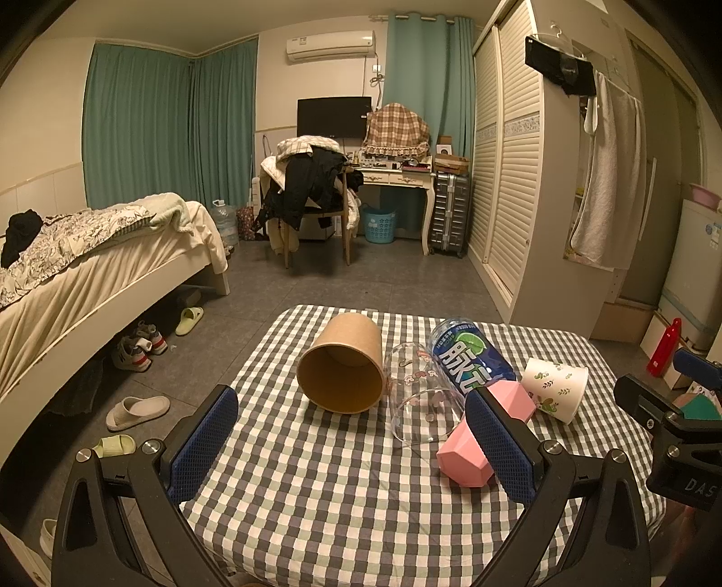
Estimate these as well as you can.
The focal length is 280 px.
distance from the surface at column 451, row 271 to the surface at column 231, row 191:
2.55 m
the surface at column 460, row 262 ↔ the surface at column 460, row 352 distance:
2.05 m
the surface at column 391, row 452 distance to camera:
0.23 m
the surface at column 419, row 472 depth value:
0.21 m
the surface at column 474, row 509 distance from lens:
0.17 m
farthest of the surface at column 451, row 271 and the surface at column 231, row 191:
the surface at column 231, row 191
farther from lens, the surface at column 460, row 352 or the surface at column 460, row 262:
the surface at column 460, row 262
